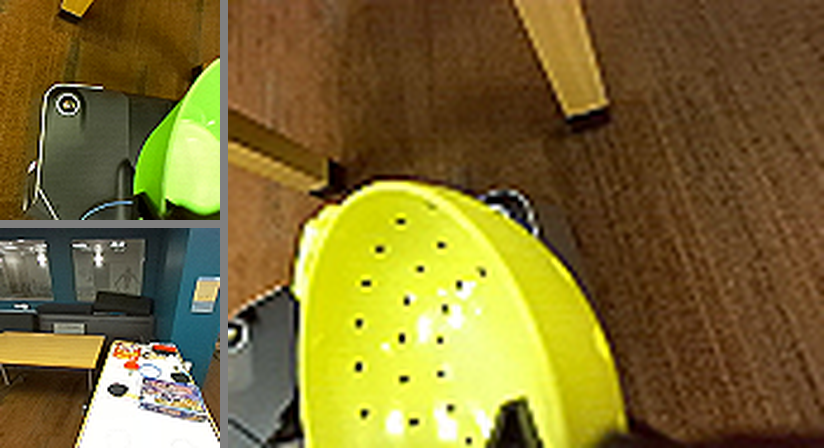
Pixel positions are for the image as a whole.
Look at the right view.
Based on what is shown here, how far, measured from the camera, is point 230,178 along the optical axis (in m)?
1.29

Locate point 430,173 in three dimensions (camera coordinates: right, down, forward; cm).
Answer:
(-22.1, -11.6, 98.4)

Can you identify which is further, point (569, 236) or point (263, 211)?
point (263, 211)

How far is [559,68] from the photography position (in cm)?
68.1

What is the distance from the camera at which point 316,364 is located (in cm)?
18.4

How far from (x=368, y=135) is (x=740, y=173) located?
849mm

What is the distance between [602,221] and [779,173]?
288mm

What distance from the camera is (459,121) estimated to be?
38.73 inches

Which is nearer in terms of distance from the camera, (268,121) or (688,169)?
(688,169)

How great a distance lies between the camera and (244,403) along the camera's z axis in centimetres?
68.2

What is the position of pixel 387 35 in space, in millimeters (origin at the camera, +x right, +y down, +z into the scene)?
(-375, -512, 1142)

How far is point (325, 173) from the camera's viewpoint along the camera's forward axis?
1014mm

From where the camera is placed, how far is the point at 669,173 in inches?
30.78

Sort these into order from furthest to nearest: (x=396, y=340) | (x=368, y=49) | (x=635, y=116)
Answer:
(x=368, y=49) > (x=635, y=116) > (x=396, y=340)

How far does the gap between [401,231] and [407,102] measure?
0.96 m

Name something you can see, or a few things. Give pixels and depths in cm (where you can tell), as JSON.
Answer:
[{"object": "yellow-green bowl", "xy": [440, 321]}, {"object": "wooden table leg", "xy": [559, 59], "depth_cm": 66.2}]

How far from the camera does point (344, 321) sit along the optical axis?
192mm

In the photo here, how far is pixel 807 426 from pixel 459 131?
32.13 inches
